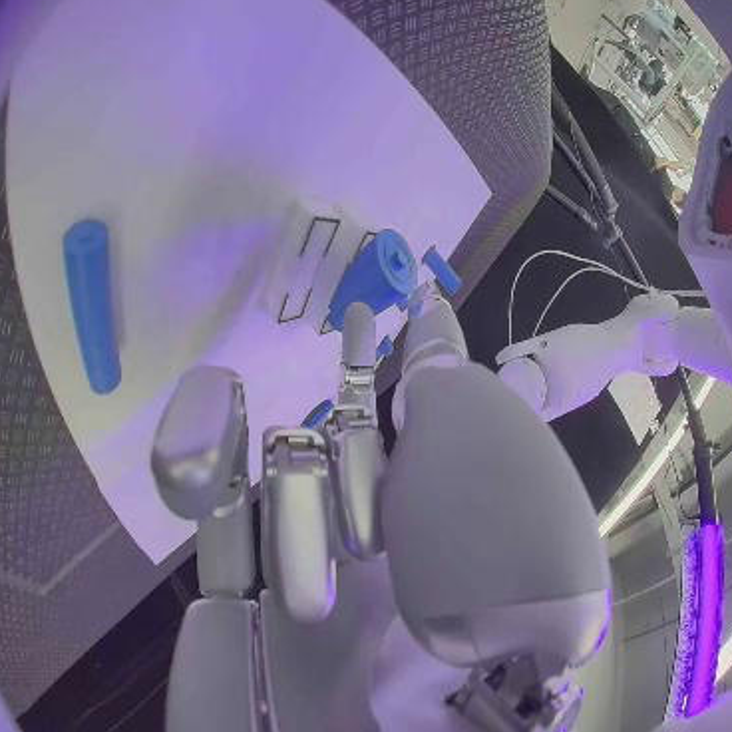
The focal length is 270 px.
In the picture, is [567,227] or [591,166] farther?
[567,227]

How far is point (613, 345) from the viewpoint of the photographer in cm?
31.6

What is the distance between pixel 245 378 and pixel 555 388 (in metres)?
0.391

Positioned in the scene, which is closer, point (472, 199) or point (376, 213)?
point (376, 213)

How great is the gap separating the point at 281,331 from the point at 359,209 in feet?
0.266

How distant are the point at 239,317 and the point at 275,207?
0.052 m

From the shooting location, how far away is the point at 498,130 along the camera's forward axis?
19.5cm

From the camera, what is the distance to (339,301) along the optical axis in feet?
0.548

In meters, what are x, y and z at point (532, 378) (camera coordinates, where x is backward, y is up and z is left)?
(-0.319, -0.011, -0.225)

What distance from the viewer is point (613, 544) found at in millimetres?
1778

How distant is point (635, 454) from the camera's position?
774 mm

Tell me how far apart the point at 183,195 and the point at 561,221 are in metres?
0.837

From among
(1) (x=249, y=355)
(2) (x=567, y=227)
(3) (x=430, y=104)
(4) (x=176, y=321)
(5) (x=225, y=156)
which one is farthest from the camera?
(2) (x=567, y=227)

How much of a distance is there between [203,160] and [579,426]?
1.244 meters

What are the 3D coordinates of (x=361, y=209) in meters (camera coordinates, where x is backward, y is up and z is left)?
(-0.157, 0.077, 0.004)

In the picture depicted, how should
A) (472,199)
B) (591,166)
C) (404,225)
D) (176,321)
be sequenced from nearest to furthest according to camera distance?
(176,321) → (404,225) → (472,199) → (591,166)

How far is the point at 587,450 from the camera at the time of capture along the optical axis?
0.853 metres

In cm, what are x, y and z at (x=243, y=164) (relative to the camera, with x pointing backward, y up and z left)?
(-8.7, 6.1, 4.7)

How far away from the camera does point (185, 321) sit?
110 mm

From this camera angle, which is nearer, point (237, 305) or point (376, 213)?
point (237, 305)

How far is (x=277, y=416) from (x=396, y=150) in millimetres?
217

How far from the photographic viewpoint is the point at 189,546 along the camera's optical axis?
0.974ft

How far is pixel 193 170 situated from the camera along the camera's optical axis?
74 millimetres
